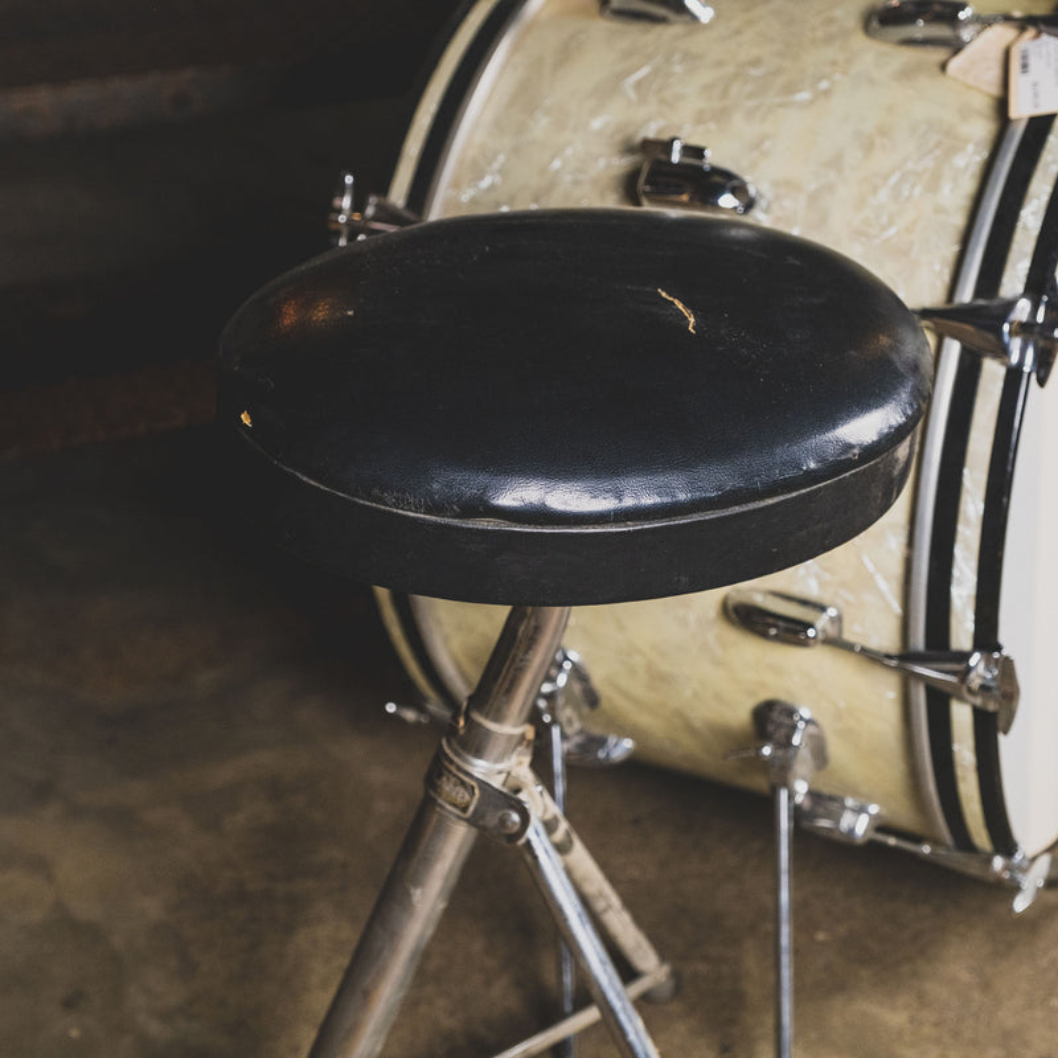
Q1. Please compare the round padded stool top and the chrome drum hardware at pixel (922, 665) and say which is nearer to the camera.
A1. The round padded stool top

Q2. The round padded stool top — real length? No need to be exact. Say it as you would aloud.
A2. Twenty-seven centimetres

